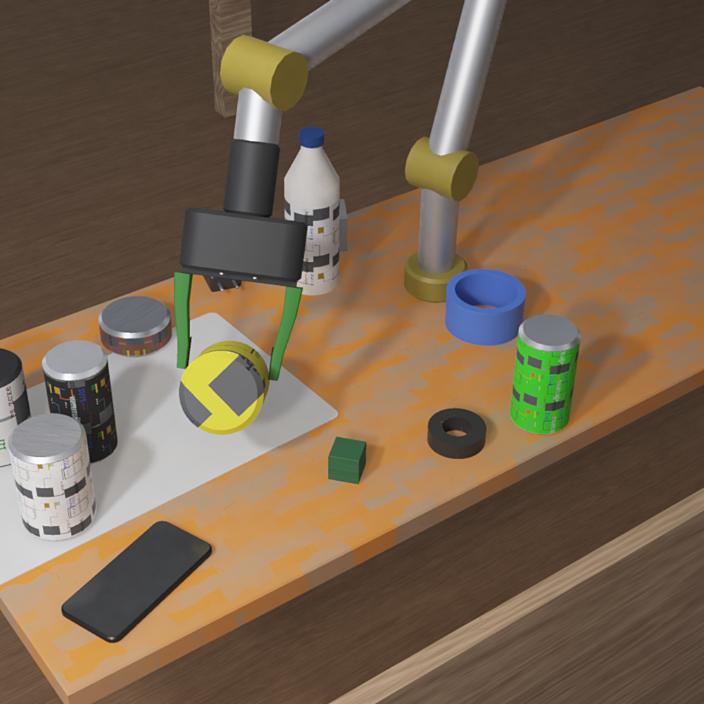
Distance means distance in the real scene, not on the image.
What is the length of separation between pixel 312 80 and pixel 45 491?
304.8cm

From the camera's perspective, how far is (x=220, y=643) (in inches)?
91.67

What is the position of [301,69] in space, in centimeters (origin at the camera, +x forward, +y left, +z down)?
(133.9, 5.1, -28.6)

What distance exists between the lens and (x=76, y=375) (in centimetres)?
133.8

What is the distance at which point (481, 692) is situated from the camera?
42.52 inches

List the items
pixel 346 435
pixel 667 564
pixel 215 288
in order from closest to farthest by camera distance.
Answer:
pixel 667 564 → pixel 346 435 → pixel 215 288

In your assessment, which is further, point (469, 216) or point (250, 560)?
point (469, 216)

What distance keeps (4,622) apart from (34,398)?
39.21 inches

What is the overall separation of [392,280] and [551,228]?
0.26m

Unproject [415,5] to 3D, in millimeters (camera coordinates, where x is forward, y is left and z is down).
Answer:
(4649, -221, -1216)

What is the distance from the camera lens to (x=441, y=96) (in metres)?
1.56

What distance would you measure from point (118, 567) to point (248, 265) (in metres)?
0.33

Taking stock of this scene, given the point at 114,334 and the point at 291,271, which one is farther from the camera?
the point at 114,334

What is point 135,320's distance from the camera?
5.127 feet

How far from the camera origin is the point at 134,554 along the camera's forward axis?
129.6 cm

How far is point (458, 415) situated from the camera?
1.46m

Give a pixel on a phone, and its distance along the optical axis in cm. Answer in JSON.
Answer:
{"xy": [136, 581], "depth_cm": 126.7}

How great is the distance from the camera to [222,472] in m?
1.40

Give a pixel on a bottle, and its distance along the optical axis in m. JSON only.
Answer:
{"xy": [316, 210], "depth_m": 1.600}
